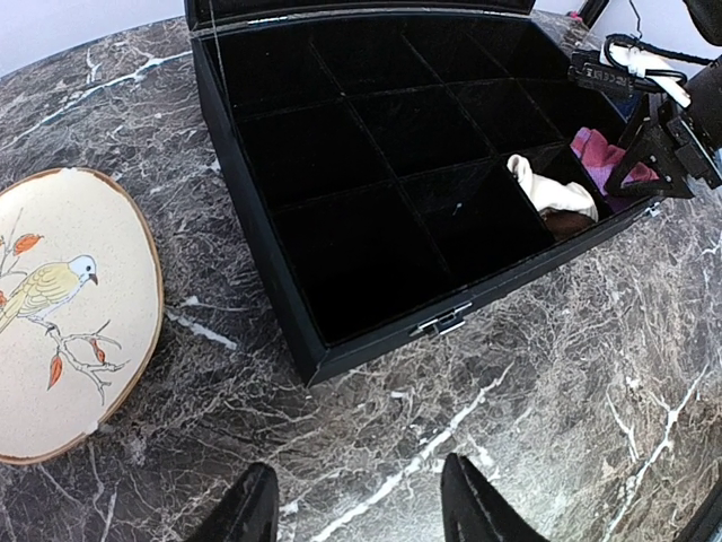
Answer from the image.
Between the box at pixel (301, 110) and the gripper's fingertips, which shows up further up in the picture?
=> The box at pixel (301, 110).
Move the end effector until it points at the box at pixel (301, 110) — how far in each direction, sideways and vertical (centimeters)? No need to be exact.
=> 4cm to the left, 9cm up.
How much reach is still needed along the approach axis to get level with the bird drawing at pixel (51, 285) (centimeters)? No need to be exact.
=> 12cm.
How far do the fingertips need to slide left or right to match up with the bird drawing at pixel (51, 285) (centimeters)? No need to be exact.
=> 20cm to the left.
